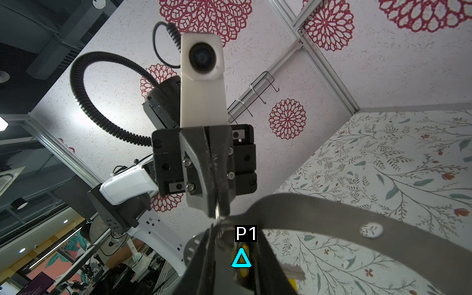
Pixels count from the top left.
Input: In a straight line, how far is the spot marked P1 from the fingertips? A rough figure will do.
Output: 1 cm
